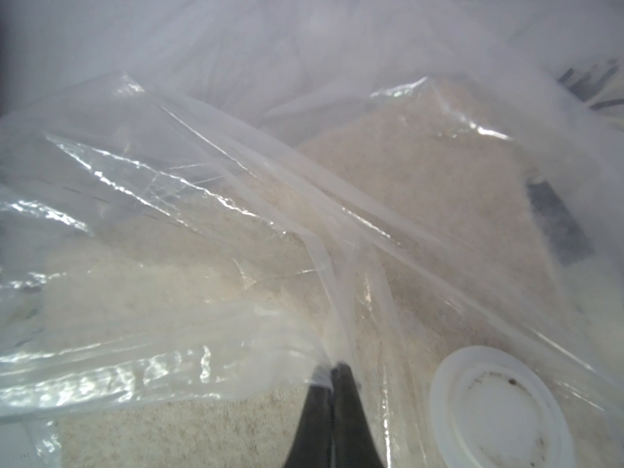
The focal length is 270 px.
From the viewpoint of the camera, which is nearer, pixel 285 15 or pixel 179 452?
pixel 179 452

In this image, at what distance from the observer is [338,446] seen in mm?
63

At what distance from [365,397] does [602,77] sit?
259mm

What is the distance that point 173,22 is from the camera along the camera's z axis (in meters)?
0.269

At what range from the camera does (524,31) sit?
185 millimetres

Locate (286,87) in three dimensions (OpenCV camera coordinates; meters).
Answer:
(-0.021, -0.116, 0.227)

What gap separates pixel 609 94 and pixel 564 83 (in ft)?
0.092

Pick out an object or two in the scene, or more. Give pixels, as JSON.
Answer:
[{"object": "white valve cap", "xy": [497, 407]}, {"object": "vacuum bag", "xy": [151, 194]}]

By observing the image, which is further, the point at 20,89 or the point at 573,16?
the point at 20,89

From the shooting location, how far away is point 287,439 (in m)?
0.165

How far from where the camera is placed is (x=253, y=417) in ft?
0.565

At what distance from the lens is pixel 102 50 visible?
0.289 m

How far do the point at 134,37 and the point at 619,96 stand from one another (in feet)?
1.364

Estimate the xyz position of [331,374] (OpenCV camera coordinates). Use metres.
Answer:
(0.008, 0.050, 0.101)

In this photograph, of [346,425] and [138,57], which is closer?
[346,425]

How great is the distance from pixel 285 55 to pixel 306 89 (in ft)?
0.125

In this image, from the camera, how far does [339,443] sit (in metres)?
0.063

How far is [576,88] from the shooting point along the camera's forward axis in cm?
17.3
